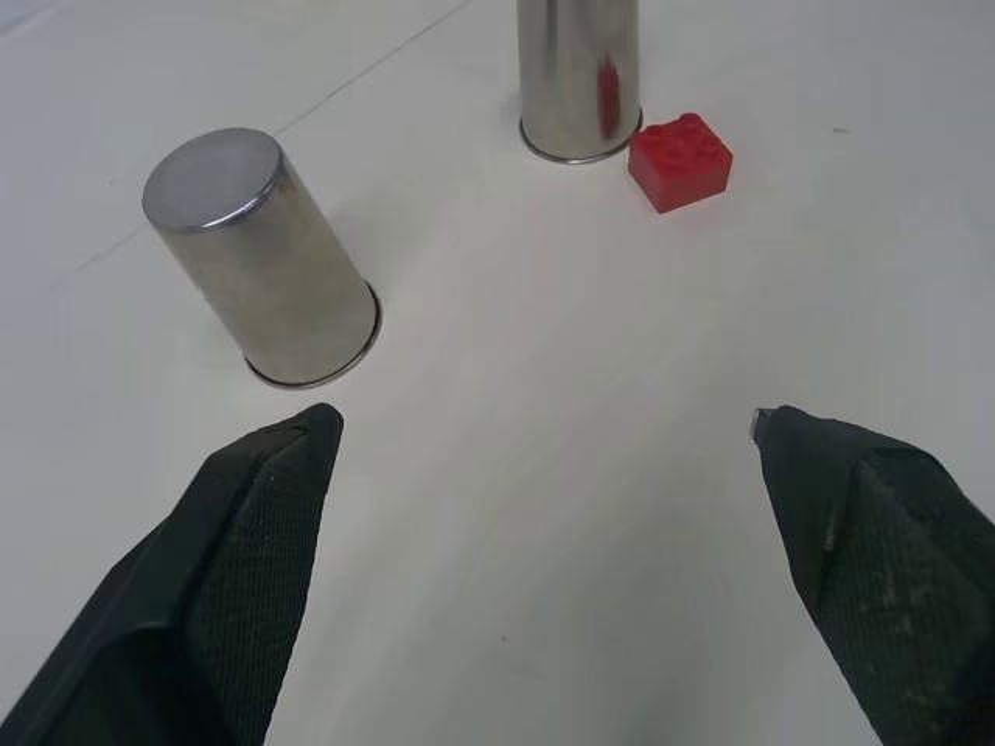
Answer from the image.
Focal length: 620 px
[INFO] the block at (x=678, y=162) physical width (cm): 4
